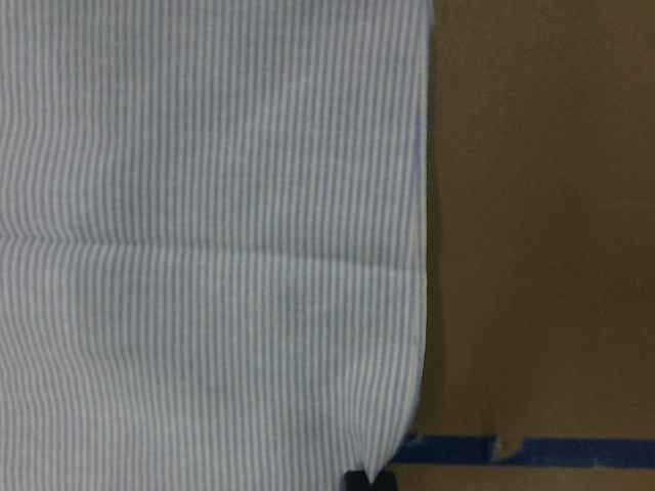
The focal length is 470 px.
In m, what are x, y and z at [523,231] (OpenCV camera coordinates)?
(0.059, -0.004, 0.143)

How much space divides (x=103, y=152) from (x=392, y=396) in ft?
0.381

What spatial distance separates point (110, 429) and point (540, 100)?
17.0 cm

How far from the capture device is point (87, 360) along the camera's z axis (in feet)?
0.497

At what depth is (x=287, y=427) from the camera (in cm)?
15.3

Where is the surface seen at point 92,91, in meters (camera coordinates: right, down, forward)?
(-0.071, -0.046, 0.143)

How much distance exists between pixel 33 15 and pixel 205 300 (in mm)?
99

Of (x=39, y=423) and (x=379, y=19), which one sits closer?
(x=379, y=19)

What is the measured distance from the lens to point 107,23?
0.140 m

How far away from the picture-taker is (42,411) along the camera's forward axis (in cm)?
15.6

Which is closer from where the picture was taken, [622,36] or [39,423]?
[622,36]

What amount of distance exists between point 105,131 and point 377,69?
8.4 cm

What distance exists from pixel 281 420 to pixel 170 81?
111mm

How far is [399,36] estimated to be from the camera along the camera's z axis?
0.449ft

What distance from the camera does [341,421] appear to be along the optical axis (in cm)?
15.1

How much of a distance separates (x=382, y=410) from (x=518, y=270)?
6.0cm

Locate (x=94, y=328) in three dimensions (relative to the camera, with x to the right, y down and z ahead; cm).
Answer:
(-7.4, 2.7, 14.9)

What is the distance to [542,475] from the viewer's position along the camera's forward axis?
152mm

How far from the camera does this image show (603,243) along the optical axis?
14.3cm

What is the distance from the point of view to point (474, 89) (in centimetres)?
13.9
